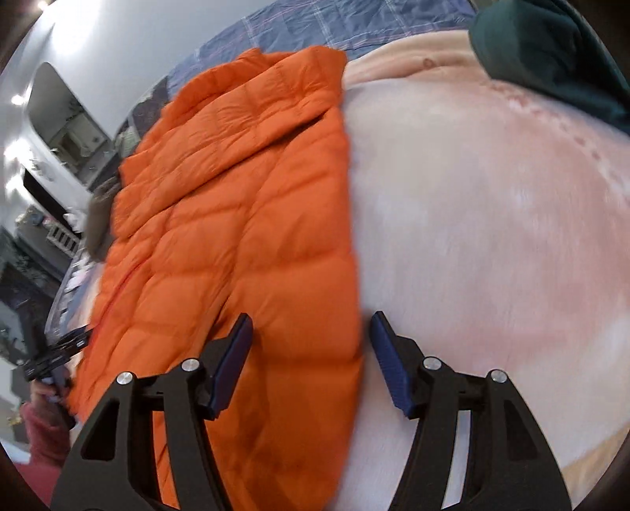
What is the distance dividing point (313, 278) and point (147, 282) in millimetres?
183

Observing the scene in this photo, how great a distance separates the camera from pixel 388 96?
0.239 m

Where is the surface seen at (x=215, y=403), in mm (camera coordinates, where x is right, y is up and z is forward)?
(-32, -48, 64)

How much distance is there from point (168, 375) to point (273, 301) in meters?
0.074

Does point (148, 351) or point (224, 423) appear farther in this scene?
point (148, 351)

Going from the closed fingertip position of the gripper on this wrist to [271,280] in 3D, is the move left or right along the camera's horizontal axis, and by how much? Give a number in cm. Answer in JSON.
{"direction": "left", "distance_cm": 2.5}

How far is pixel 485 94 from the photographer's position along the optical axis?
0.162 m

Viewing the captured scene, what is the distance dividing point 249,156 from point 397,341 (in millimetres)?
218

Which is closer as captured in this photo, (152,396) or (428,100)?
(152,396)

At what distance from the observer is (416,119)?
0.185 metres

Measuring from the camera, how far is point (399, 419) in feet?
0.282

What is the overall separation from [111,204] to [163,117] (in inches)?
10.01

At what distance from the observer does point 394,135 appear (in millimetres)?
186

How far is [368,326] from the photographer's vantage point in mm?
118

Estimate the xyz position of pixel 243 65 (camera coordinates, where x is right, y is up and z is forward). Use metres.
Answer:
(-0.107, 0.294, 0.272)

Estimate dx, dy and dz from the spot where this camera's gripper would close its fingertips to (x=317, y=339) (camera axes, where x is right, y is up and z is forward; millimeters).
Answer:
(1, -4, -17)

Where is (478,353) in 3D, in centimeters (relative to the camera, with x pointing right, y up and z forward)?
(7.8, -4.6, 8.7)

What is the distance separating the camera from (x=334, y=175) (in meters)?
0.157

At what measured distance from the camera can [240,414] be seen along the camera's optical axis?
10.7 cm

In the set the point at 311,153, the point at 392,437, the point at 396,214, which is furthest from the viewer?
the point at 311,153

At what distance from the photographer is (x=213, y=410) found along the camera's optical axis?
0.061 meters

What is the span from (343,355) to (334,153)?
0.461 ft

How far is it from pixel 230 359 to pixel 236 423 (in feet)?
0.178

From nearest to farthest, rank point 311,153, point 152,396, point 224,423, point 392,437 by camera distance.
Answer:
1. point 152,396
2. point 392,437
3. point 224,423
4. point 311,153

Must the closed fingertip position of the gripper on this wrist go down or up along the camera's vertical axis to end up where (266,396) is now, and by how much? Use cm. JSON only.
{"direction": "down", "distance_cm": 3.7}

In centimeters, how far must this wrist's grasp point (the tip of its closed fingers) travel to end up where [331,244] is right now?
4.5

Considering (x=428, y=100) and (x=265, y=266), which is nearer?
(x=265, y=266)
